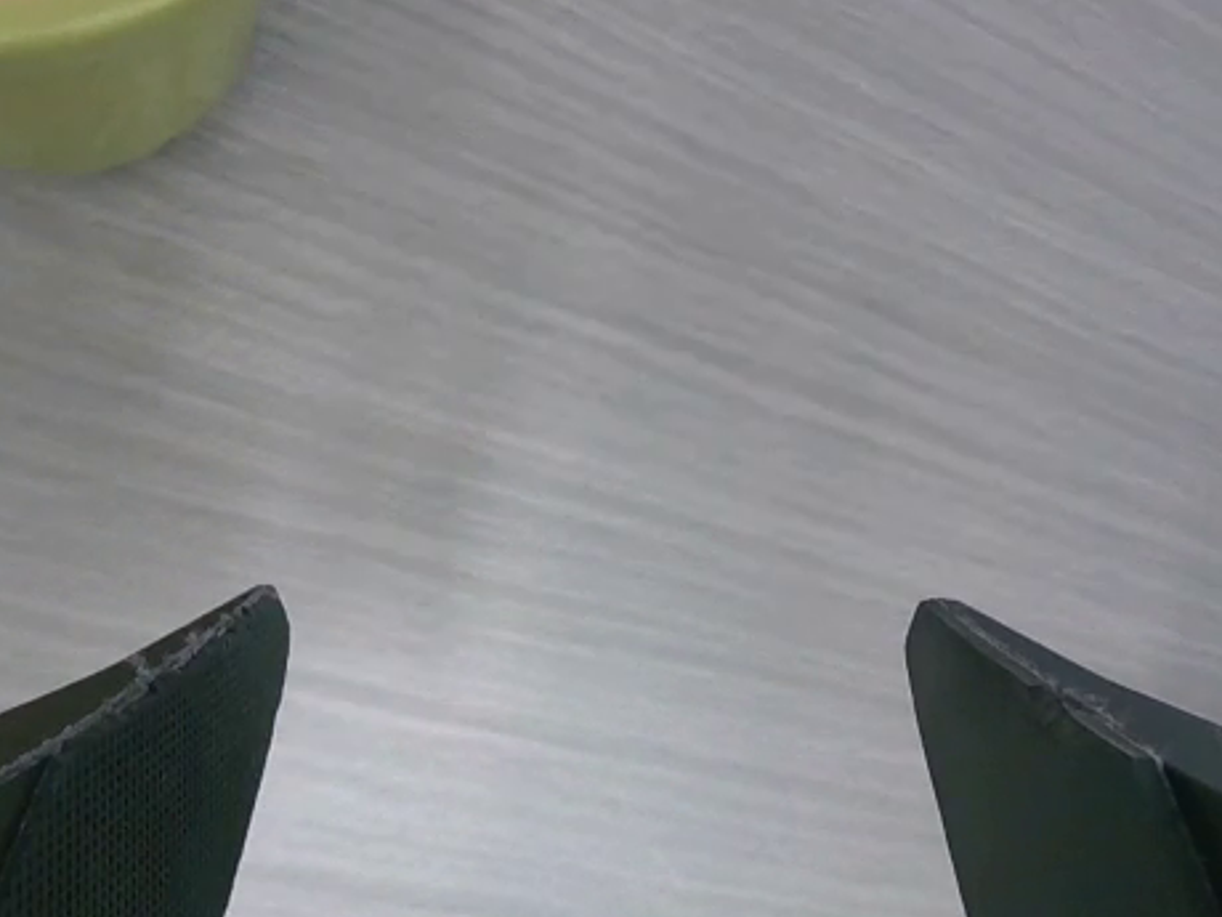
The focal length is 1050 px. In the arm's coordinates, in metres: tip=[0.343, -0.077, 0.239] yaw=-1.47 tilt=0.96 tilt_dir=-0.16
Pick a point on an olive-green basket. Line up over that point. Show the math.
Olive-green basket: pixel (81, 78)
Going straight down, the gripper lands at: (380, 559)
Error right in the image ≈ -0.080 m
Error up in the image ≈ 0.104 m
Image right, in the arm's axes = (cos(yaw), sin(yaw)) = (cos(-1.47), sin(-1.47)) = (0.101, -0.995)
Image up, in the arm's axes = (-sin(yaw), cos(yaw)) = (0.995, 0.101)
Move = error right × image right + error up × image up = -0.080 × (0.101, -0.995) + 0.104 × (0.995, 0.101) = (0.095, 0.090) m
Goal = tip + move = (0.343, -0.077) + (0.095, 0.090) = (0.438, 0.013) m
Length of the move = √(0.095² + 0.090²) = 0.131 m
Lined up to begin with (within 0.02 m)? 0.131 ≥ 0.02, so no
